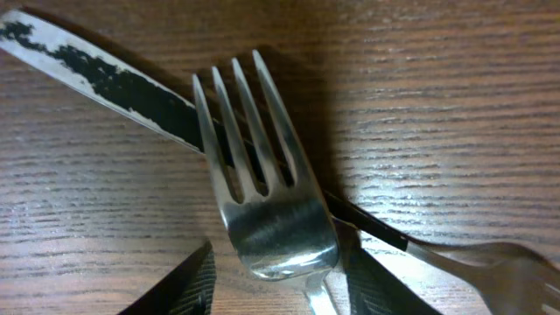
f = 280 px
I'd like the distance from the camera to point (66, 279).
10.0 centimetres
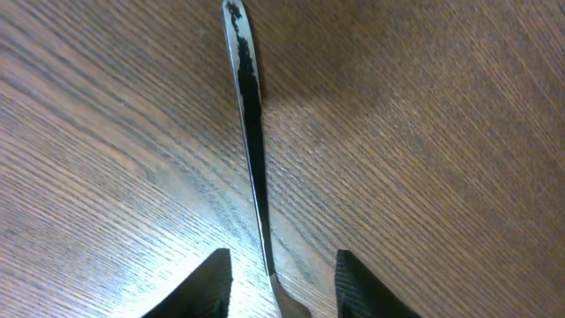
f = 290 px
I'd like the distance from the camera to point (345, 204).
14.3 centimetres
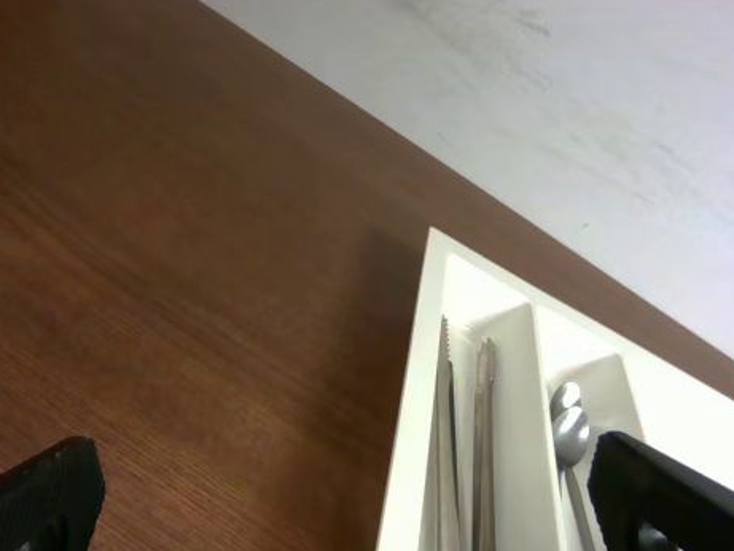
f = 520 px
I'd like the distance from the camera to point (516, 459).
29.6 centimetres
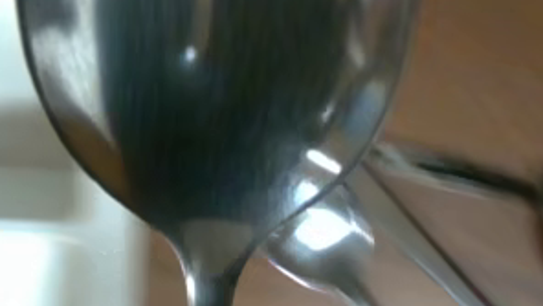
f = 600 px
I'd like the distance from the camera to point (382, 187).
25.2 centimetres
